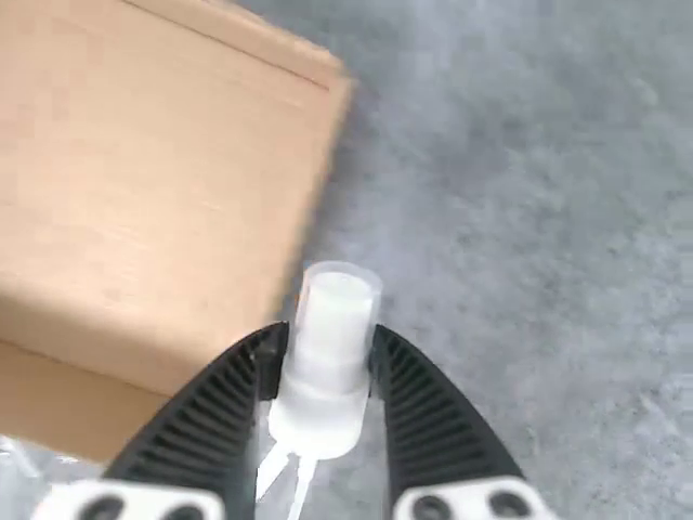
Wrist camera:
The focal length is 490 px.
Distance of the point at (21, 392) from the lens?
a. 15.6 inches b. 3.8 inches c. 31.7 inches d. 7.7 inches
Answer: d.
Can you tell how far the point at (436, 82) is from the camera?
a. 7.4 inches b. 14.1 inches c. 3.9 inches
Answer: a.
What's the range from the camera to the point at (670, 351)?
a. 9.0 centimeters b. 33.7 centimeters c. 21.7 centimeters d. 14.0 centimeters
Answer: c.
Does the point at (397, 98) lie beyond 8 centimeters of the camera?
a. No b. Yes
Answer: b.
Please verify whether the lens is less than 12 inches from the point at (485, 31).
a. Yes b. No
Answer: a.
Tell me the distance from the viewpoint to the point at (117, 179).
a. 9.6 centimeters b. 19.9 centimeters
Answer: b.
